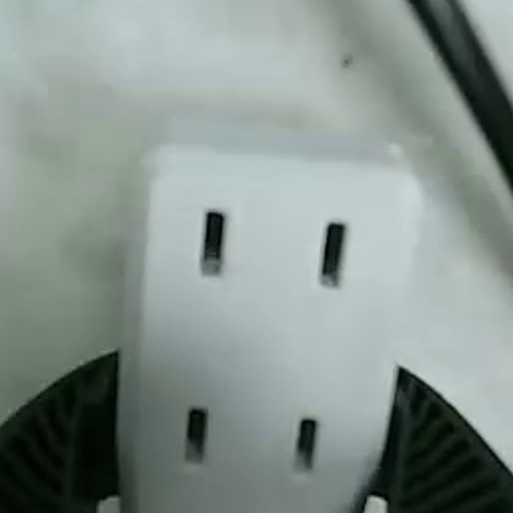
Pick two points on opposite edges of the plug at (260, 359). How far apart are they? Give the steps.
Real span ≈ 3.3 cm
Endpoints: (126, 339), (395, 380)
Span in the image = √((395 − 126)² + (380 − 339)²) = 272 px
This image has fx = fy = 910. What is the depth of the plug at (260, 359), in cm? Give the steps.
Distance = focal length × real span / span in the image = 910 × 3.3 / 272 = 11.0 cm
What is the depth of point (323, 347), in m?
0.110
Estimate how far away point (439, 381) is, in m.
0.158
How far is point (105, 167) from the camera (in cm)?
14.7
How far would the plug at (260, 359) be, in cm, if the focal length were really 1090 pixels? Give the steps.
Distance = focal length × real span / span in the image = 1090 × 3.3 / 272 = 13.2 cm
